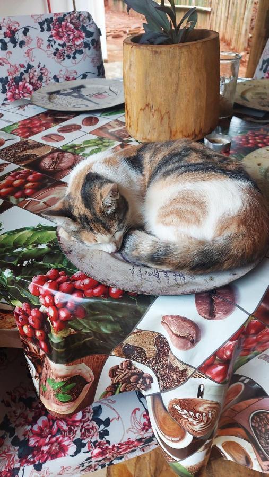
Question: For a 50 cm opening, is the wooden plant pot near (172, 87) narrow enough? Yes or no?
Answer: yes

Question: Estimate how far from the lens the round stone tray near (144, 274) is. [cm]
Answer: Roughly 75.6 cm from the viewpoint.

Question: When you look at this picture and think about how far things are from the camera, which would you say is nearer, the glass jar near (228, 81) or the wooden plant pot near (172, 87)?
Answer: The wooden plant pot is in front.

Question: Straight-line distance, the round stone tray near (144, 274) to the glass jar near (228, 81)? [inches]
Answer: Looks like 25.8 in.

